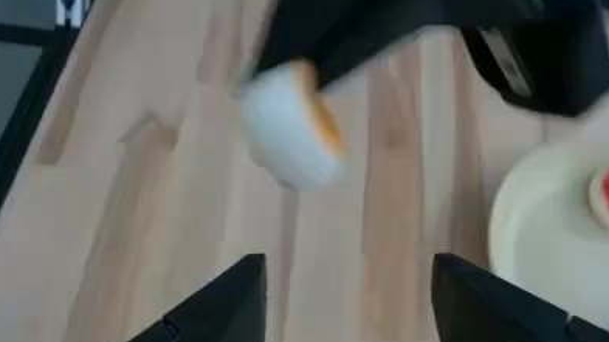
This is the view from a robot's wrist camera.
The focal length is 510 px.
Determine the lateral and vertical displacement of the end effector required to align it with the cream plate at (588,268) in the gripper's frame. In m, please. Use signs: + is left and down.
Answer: -0.174, 0.107
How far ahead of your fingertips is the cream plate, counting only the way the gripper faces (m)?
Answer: 0.205
